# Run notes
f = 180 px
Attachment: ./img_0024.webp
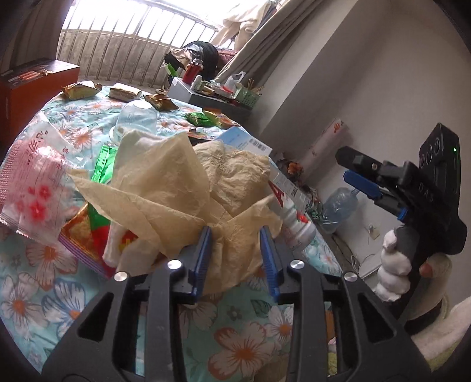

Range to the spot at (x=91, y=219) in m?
0.1 meters
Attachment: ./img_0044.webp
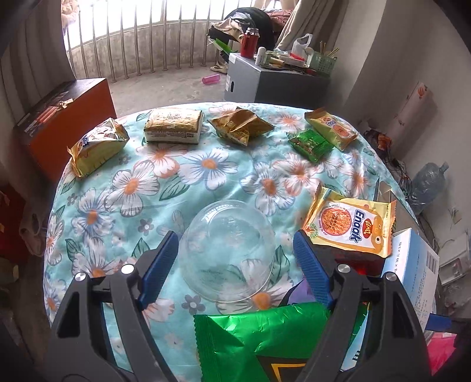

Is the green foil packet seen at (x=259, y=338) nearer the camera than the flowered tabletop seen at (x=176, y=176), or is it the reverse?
the green foil packet
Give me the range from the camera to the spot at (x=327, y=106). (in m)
1.1 meters
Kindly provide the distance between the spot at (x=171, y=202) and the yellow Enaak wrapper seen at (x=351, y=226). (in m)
0.2 meters
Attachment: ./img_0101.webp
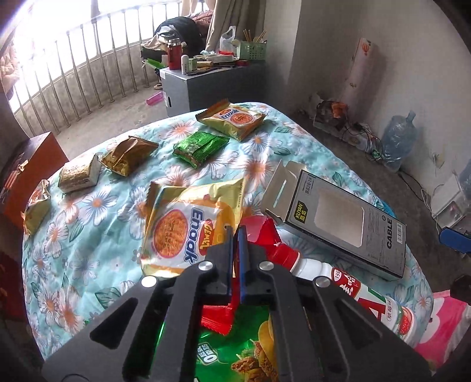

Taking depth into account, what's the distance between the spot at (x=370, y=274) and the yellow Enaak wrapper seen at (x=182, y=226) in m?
0.2 meters
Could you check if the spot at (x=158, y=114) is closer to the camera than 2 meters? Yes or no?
yes
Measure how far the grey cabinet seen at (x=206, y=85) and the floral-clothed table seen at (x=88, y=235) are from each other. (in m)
0.9 meters
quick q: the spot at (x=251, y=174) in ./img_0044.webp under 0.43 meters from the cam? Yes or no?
yes
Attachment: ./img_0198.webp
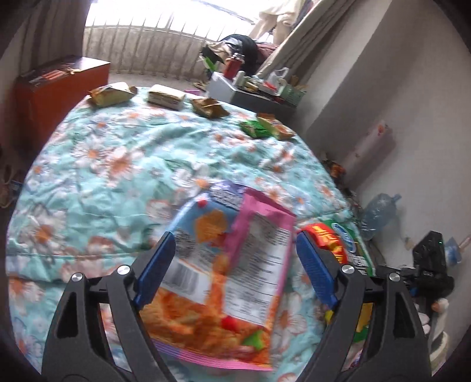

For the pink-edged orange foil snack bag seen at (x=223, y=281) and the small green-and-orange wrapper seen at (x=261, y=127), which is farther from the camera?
the small green-and-orange wrapper
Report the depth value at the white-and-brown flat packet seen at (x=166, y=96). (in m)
0.3 meters
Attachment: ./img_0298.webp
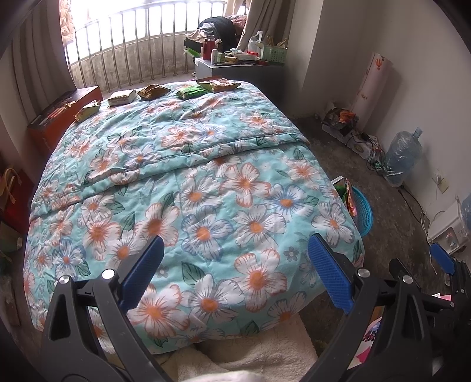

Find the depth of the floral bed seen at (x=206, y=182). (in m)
0.3 meters
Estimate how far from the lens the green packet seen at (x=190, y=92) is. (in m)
0.4 meters
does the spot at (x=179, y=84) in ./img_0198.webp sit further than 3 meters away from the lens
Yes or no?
no
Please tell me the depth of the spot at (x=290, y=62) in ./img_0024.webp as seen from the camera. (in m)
1.2 meters
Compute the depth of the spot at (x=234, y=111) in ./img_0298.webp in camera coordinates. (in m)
0.4 meters
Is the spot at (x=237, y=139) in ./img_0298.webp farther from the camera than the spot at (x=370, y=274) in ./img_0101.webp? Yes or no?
yes
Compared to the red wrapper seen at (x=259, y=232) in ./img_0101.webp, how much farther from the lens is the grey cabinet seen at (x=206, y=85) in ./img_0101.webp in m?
0.7 meters
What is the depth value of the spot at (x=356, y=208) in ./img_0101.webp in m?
0.2 meters
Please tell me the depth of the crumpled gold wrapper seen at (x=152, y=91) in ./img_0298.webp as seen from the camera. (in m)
0.4 meters
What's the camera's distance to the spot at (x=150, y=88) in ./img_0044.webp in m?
1.3 meters
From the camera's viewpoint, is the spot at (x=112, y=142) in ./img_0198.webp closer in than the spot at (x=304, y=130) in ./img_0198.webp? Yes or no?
yes
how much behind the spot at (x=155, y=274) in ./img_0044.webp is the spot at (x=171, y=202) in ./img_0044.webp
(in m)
0.1 meters
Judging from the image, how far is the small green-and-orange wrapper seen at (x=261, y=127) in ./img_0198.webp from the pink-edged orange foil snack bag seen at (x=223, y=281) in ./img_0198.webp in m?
0.3 meters
